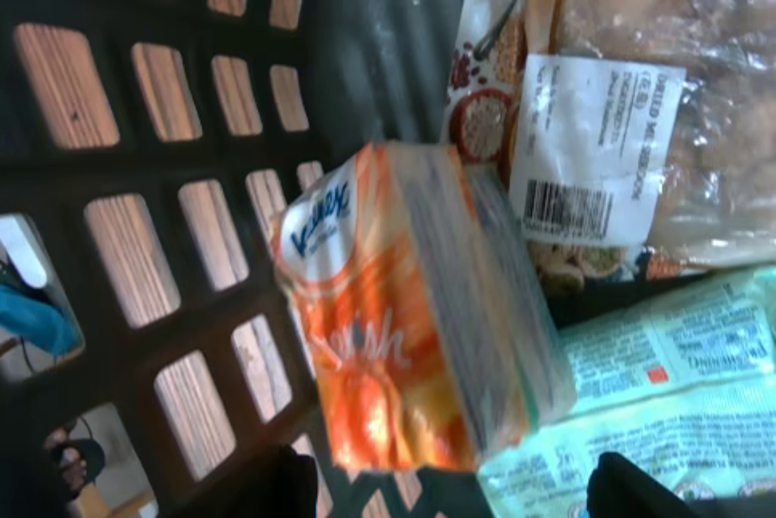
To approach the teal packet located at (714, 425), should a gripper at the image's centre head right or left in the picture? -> right
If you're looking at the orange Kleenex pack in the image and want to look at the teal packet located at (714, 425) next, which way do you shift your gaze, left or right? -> right
